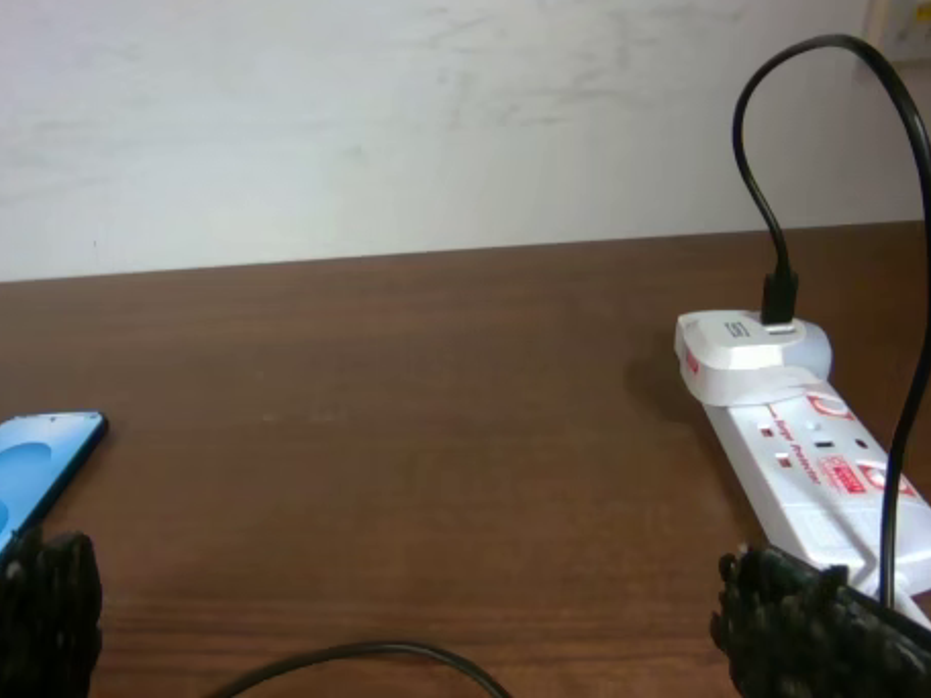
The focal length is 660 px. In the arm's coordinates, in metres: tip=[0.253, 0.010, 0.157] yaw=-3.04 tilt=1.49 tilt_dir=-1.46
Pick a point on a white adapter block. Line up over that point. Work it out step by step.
White adapter block: at (756, 345)
Where the gripper would land: below the picture
Offset right in the picture ≈ 0.160 m
Offset up in the picture ≈ 0.229 m
Picture right, in the arm's axes = (cos(yaw), sin(yaw)) = (cos(-3.04), sin(-3.04)) = (-0.995, -0.101)
Picture up, in the arm's axes = (-sin(yaw), cos(yaw)) = (0.101, -0.995)
Move = offset right * picture right + offset up * picture up = 0.160 * (-0.995, -0.101) + 0.229 * (0.101, -0.995) = (-0.136, -0.244) m
New position = tip + move = (0.253, 0.010) + (-0.136, -0.244) = (0.117, -0.234) m
Length of the move = sqrt((-0.136)^2 + (-0.244)^2) = 0.279 m
Lined up already (within 0.02 m)? 0.279 >= 0.02, so no
